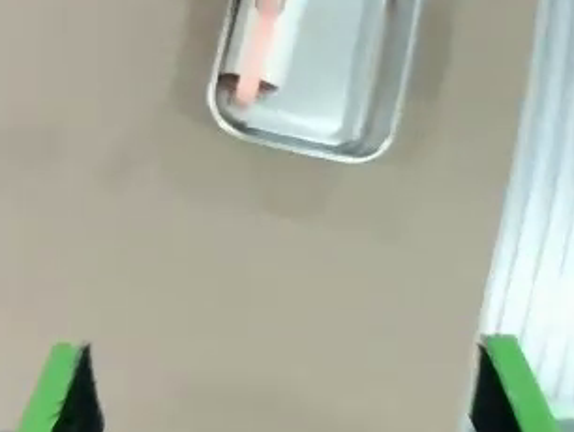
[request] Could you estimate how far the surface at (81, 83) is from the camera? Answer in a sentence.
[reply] Seen from the camera, the surface at (81, 83) lies at a depth of 0.471 m.
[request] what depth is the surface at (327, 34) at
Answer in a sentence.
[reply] In camera coordinates, the surface at (327, 34) has a depth of 0.492 m.
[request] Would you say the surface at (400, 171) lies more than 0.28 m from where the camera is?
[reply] Yep
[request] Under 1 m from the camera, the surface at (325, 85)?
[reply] Yep
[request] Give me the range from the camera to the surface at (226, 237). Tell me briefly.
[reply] The scene depth at the surface at (226, 237) is 0.492 m.
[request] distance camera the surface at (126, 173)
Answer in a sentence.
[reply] The surface at (126, 173) appears at a camera distance of 0.480 m.
